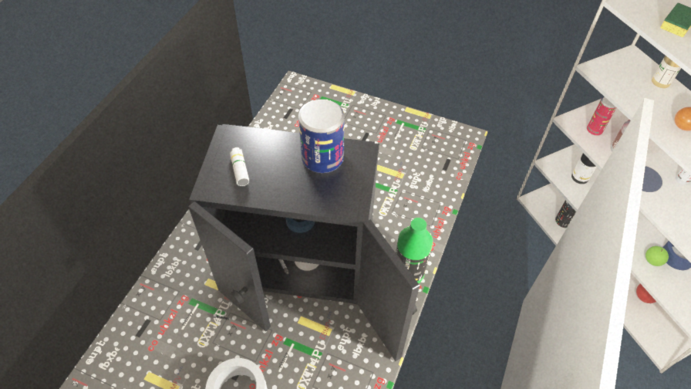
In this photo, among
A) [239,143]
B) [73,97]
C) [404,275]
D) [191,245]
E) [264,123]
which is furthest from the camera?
[73,97]

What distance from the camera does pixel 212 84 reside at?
1529 mm

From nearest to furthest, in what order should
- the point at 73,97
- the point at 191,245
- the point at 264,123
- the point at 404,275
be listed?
the point at 404,275
the point at 191,245
the point at 264,123
the point at 73,97

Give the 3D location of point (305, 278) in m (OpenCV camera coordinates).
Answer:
(-0.084, 0.174, 1.182)

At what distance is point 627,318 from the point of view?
196.9cm

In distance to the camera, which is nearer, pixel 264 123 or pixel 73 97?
pixel 264 123

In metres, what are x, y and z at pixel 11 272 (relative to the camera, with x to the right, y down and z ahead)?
(-0.625, 0.146, 1.061)

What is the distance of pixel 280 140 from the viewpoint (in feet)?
3.363

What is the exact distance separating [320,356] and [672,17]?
1.229 metres

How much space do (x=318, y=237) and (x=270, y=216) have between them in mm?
105

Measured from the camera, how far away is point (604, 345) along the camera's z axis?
90.3 centimetres

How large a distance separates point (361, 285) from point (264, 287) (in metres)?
0.215

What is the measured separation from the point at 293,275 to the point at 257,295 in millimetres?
193

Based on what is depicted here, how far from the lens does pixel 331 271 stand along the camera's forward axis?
3.914 feet

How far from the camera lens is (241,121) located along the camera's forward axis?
5.813ft

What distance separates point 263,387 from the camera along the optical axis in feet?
3.332

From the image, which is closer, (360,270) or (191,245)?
(360,270)

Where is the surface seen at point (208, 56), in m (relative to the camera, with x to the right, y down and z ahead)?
(-0.353, -0.355, 1.465)

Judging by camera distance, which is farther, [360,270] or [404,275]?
[360,270]

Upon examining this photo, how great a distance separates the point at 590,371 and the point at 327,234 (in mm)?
507

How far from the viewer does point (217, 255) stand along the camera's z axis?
3.302 feet

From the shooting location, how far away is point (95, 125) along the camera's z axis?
1.146m

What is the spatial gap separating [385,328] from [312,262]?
0.601 ft
